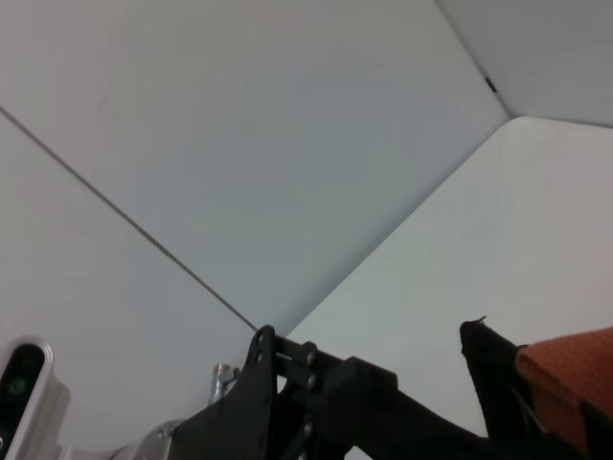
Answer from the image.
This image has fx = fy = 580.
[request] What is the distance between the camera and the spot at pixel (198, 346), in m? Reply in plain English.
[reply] From where the picture was taken, the spot at pixel (198, 346) is about 0.664 m away.
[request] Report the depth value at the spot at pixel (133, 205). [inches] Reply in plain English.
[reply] In this image, the depth of the spot at pixel (133, 205) is roughly 23.1 in.
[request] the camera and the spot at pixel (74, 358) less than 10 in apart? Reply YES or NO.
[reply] NO
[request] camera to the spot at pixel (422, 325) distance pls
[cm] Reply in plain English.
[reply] The distance between the lens and the spot at pixel (422, 325) is 53.9 cm.
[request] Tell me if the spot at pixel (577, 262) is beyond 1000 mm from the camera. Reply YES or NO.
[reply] NO
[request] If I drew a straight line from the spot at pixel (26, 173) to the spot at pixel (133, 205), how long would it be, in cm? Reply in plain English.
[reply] Straight-line distance, the spot at pixel (26, 173) to the spot at pixel (133, 205): 9.9 cm.
